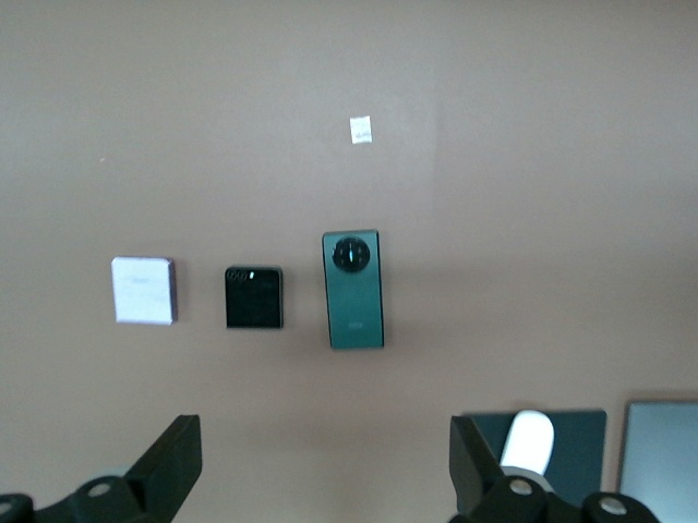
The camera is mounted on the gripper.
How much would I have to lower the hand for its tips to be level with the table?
about 391 mm
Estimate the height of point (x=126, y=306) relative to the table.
about 18 mm
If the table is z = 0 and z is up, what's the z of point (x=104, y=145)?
about 0 mm
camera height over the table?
about 541 mm
